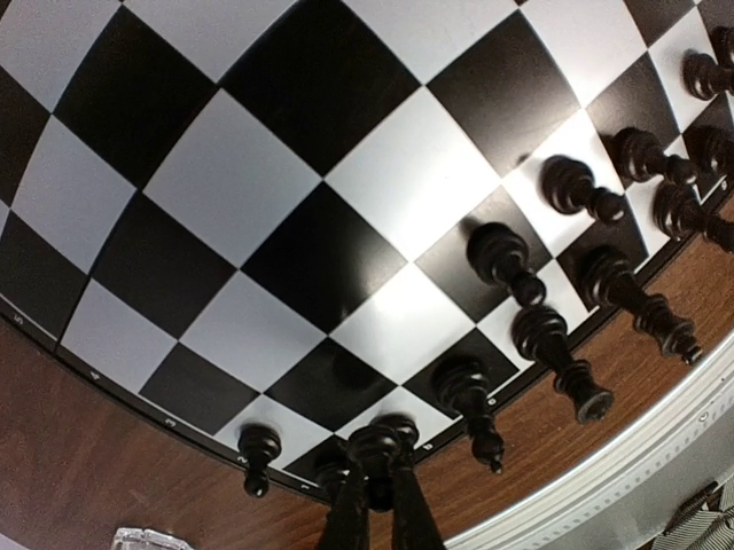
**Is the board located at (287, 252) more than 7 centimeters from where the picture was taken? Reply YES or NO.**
YES

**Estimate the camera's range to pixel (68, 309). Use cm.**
9.1 centimeters

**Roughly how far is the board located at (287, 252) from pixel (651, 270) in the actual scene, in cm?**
12.6 centimeters

